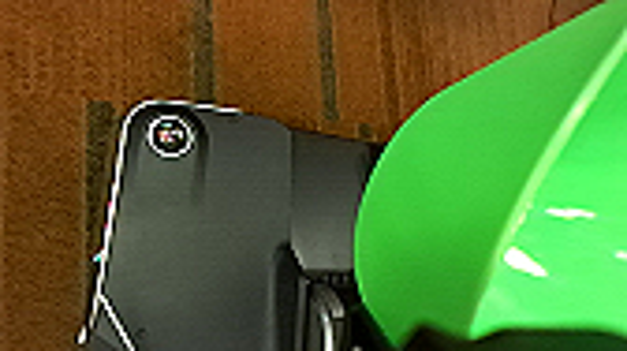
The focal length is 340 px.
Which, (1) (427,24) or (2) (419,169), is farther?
(1) (427,24)

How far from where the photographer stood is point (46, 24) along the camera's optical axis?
647mm

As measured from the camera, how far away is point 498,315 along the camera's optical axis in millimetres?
162

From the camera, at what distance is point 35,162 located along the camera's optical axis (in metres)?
0.61

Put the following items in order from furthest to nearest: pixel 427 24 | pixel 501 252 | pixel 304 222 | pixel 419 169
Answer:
1. pixel 427 24
2. pixel 304 222
3. pixel 419 169
4. pixel 501 252

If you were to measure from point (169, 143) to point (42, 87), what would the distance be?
38.5 centimetres

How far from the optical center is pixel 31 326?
0.57 meters

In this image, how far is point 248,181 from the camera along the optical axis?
1.594 feet

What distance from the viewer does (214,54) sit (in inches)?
30.73

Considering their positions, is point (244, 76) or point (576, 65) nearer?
point (576, 65)

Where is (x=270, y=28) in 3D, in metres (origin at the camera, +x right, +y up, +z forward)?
(-0.109, 0.375, 0.859)

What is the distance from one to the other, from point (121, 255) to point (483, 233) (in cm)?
42.7

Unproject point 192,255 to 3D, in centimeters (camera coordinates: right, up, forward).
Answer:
(-15.7, -10.4, 43.8)

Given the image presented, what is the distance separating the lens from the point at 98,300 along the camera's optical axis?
38.6cm

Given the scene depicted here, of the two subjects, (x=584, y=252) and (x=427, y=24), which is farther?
(x=427, y=24)

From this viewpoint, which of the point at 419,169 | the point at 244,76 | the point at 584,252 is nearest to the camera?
the point at 419,169

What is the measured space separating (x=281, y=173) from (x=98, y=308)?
281mm

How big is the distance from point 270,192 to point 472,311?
429 millimetres

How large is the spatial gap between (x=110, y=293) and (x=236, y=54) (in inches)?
23.48

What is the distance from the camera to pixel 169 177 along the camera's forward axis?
441 millimetres

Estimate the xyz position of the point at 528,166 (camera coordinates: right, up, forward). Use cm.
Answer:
(5.2, 0.2, 8.1)

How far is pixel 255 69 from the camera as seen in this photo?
82.2 centimetres

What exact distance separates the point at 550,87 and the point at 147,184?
1.439ft
